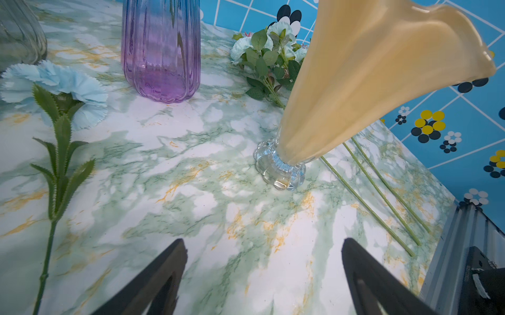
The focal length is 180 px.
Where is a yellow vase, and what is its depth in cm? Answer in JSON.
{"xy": [390, 50], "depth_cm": 12.1}
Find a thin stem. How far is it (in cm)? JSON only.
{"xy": [377, 175], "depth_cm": 41.0}
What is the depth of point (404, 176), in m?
0.46
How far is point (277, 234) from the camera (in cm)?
22.7
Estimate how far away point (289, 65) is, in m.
0.46
